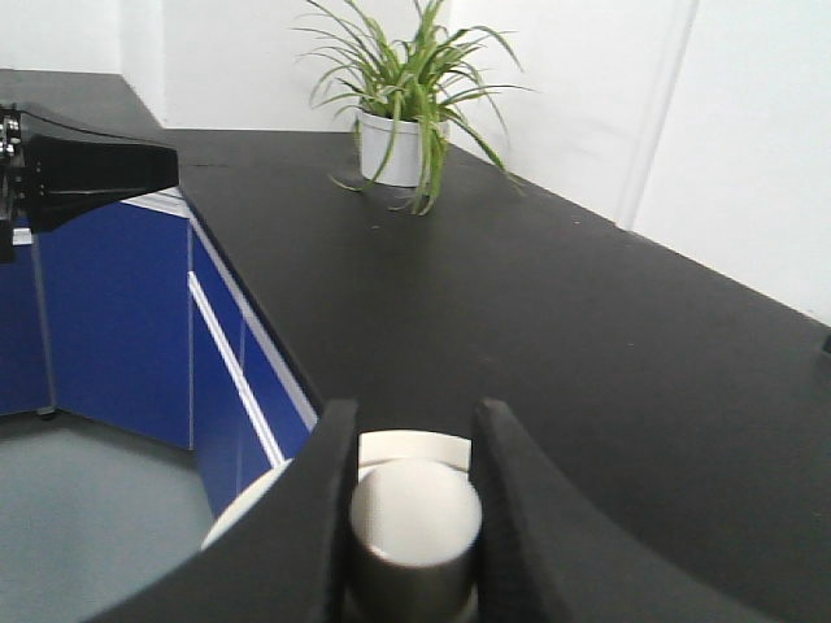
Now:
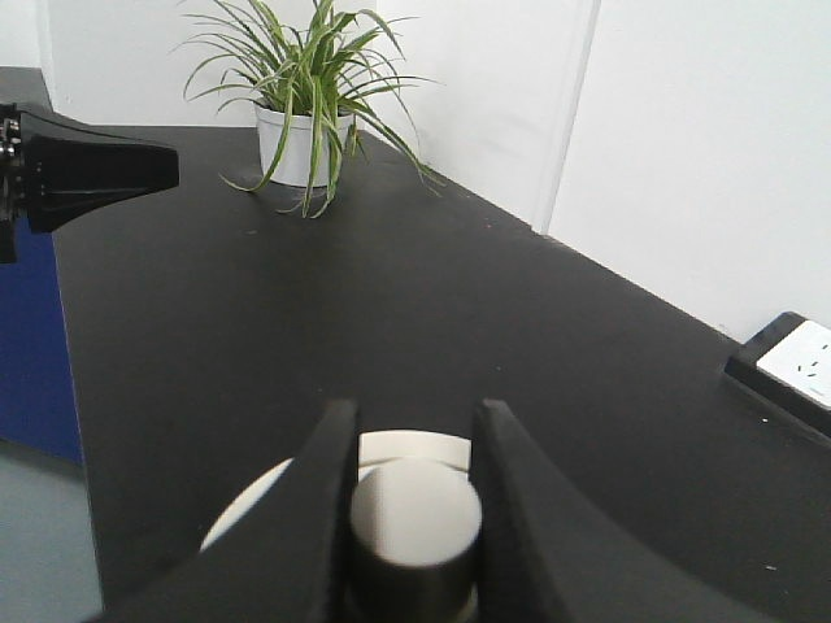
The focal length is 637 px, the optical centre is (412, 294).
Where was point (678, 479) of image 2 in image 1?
[808, 435]
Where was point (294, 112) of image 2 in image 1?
[401, 118]
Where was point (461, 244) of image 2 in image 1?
[559, 239]
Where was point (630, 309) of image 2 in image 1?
[726, 297]
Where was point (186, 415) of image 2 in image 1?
[393, 378]
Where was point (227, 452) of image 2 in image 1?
[438, 406]
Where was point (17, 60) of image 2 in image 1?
[104, 66]
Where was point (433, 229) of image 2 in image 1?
[529, 225]
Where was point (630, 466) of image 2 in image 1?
[766, 424]
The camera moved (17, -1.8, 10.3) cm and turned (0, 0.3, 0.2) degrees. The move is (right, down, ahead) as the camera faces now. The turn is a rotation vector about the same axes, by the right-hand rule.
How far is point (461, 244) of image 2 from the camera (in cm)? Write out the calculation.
Match in image 1: (559, 239)
Lens distortion: small
Corrected for the turn = (559, 239) rotated by (0, -0.3, -0.2) degrees = (555, 239)
Disparity in x = 555 − 461 = 94 px
Pixels from centre = 555 − 412 = 143 px
Depth = (focal length × move right − pixels from centre × move ahead) ÷ disparity = (637 × 17 − 143 × 10.3) ÷ 94 = (10829 − 1472.9) ÷ 94 = 9356.1 ÷ 94 = 99.5 cm
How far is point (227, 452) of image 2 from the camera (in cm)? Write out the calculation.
Match in image 1: (438, 406)
Lens distortion: small
Corrected for the turn = (438, 406) rotated by (0, -0.3, -0.2) degrees = (435, 406)
Disparity in x = 435 − 227 = 208 px
Pixels from centre = 435 − 412 = 23 px
Depth = (focal length × move right − pixels from centre × move ahead) ÷ disparity = (637 × 17 − 23 × 10.3) ÷ 208 = (10829 − 236.9) ÷ 208 = 10592.1 ÷ 208 = 50.9 cm
